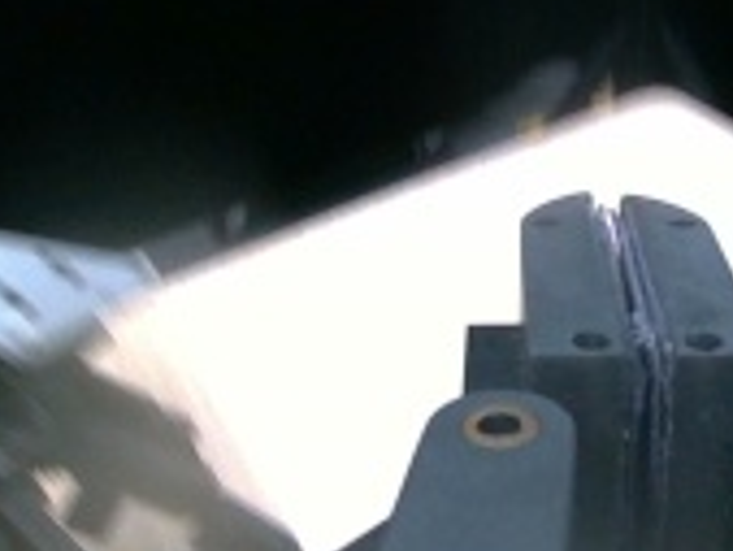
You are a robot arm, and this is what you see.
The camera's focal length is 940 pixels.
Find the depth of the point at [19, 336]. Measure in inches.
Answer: 11.9 inches.
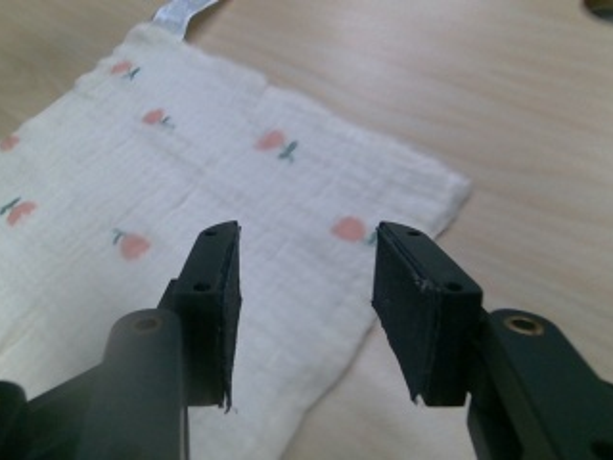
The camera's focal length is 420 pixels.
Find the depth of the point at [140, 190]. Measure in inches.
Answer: 9.0 inches.
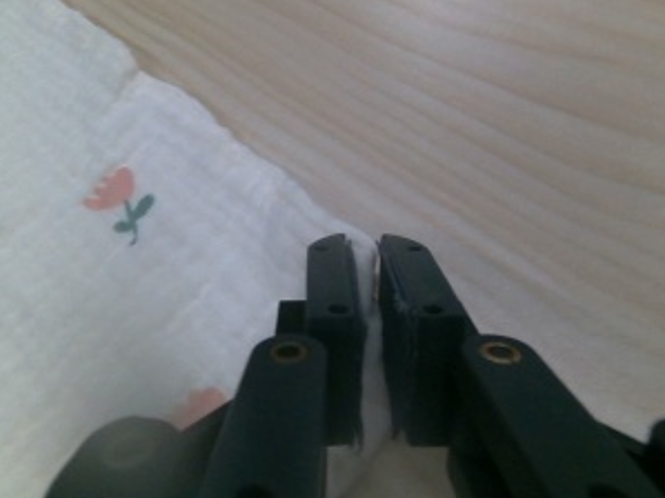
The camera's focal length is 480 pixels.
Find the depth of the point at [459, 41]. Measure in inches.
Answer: 5.7 inches.
